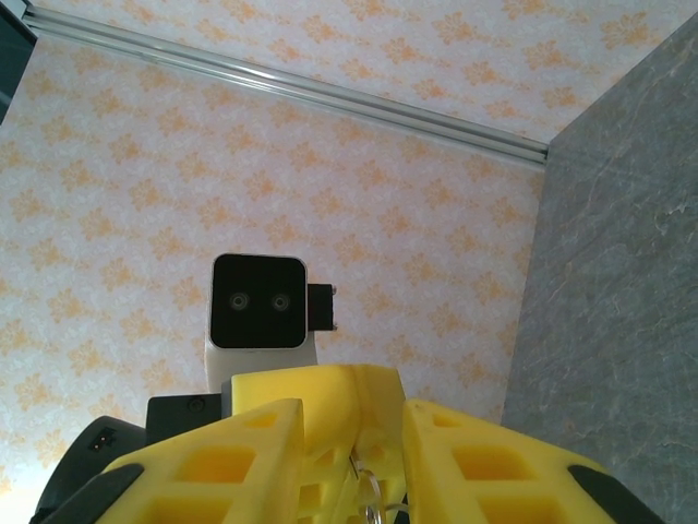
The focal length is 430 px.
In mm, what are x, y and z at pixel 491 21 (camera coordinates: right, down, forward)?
(173, -297, 529)

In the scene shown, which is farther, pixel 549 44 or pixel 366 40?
pixel 366 40

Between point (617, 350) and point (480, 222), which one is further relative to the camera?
point (480, 222)

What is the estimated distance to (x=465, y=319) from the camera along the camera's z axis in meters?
0.73

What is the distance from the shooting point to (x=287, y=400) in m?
0.09

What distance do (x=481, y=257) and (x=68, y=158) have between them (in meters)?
0.75

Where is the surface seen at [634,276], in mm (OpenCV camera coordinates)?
(276, 18, 415)

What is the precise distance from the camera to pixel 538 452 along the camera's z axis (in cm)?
6.8

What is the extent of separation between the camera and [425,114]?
75.6cm

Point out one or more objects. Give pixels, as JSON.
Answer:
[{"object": "key", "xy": [374, 513]}]

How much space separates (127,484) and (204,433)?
16mm

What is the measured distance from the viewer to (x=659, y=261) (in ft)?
1.27

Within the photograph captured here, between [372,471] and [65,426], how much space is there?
30.08 inches

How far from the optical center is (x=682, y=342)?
0.34 metres

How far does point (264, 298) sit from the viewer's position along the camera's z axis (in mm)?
187

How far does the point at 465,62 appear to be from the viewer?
615mm

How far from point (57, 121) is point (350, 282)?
1.959 ft

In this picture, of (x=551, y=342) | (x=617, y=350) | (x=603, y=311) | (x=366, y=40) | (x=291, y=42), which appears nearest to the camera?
(x=617, y=350)
